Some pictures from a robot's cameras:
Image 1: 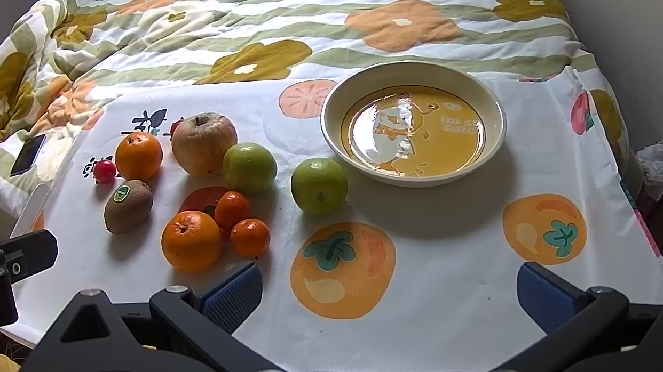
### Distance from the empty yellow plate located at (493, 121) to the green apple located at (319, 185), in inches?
8.1 inches

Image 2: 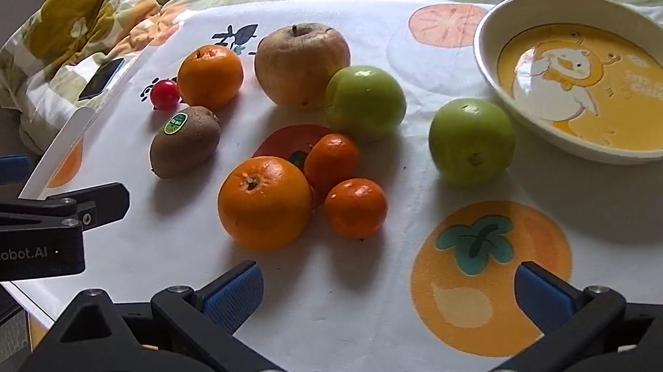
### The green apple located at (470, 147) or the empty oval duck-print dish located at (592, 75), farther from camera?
The empty oval duck-print dish

